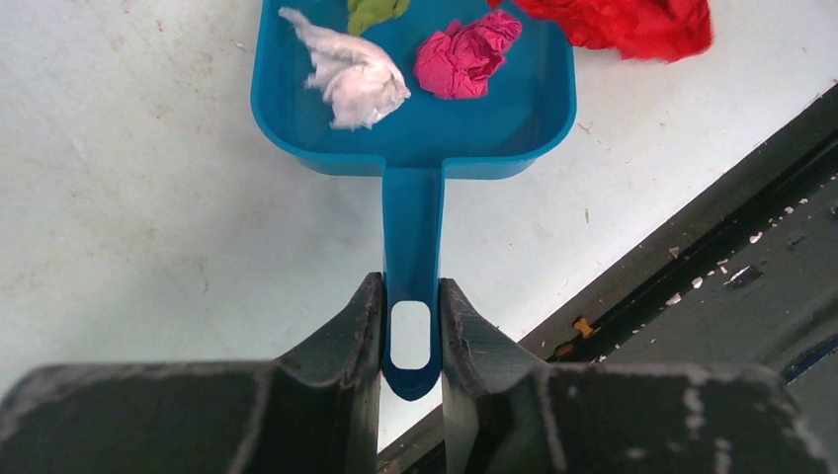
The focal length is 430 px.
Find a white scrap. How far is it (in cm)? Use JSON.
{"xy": [351, 74], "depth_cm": 14.9}
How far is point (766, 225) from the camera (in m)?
0.193
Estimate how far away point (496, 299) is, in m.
0.197
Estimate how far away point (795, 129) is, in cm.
19.6
